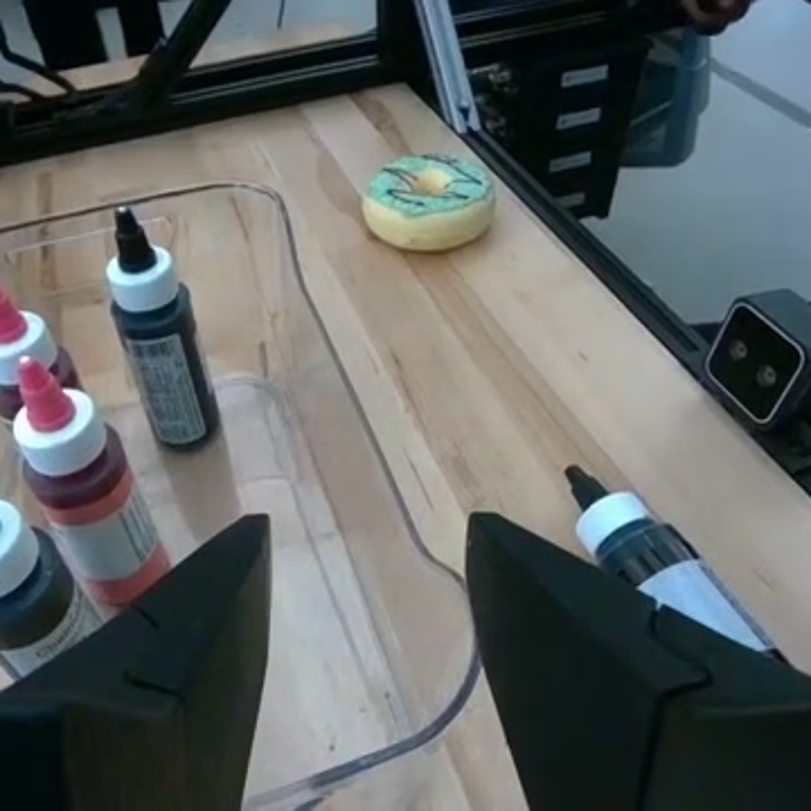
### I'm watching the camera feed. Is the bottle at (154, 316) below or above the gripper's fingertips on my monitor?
Above.

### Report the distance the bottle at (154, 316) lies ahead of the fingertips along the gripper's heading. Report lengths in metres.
0.198 m.

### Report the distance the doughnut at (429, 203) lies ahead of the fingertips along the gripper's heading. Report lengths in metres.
0.360 m.

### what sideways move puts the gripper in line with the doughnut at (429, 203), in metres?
Right by 0.061 m.

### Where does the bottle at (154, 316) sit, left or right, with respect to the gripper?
Left.

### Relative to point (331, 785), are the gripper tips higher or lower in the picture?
Higher.

